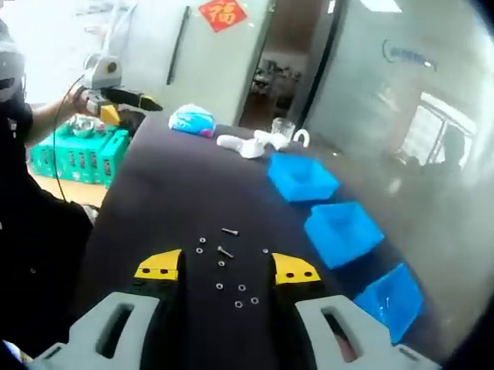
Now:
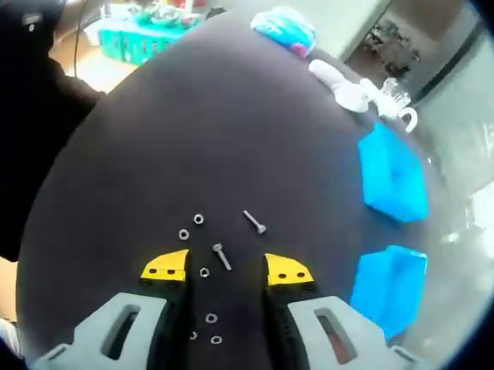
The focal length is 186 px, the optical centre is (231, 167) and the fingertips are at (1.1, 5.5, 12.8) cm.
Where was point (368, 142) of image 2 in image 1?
[272, 170]
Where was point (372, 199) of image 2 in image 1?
[291, 197]
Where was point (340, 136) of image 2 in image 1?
[253, 175]
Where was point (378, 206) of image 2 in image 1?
[298, 199]
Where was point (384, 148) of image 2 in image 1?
[285, 167]
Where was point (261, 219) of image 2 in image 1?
[232, 229]
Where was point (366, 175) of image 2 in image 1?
[280, 188]
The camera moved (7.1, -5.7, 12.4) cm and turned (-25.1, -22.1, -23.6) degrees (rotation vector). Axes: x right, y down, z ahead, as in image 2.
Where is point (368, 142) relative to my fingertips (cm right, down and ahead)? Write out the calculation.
In image 1: (272, 170)
Lens distortion: too large to triangulate
Estimated depth: about 22.6 cm
Right of the camera: about 20.9 cm
Down from the camera: about -3.8 cm
From the fingertips = (right, down, depth) - fingertips = (20.9, -3.8, 22.6) - (1.1, 5.5, 12.8) = (19.8, -9.3, 9.8) cm
Between the fingers? no
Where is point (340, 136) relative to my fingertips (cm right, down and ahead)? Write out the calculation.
In image 1: (253, 175)
Lens distortion: too large to triangulate
Estimated depth: about 24.4 cm
Right of the camera: about 16.5 cm
Down from the camera: about -4.7 cm
From the fingertips = (right, down, depth) - fingertips = (16.5, -4.7, 24.4) - (1.1, 5.5, 12.8) = (15.4, -10.2, 11.6) cm
Between the fingers? no
